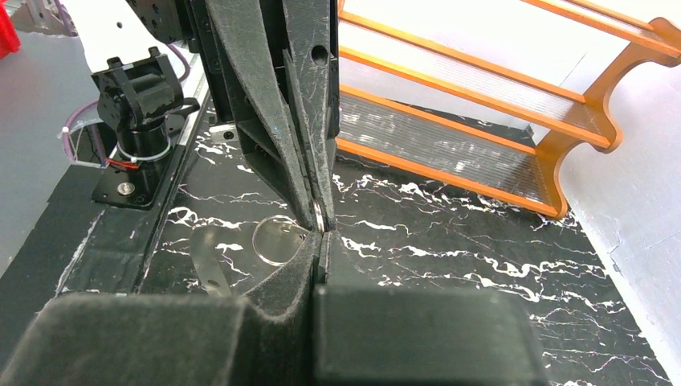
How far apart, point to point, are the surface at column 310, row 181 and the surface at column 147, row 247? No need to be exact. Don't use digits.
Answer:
Thirty-four centimetres.
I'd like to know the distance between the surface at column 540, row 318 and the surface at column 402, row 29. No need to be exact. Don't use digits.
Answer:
Fifty-five centimetres.
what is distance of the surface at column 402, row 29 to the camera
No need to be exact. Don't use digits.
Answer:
Sixty-seven centimetres.
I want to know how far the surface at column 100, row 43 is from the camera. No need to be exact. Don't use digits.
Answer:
Thirty-six centimetres.
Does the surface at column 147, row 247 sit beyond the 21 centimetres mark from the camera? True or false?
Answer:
True.
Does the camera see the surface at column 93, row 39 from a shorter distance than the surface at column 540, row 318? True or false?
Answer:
True.
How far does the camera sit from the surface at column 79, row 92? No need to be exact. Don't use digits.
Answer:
Fifty-three centimetres.
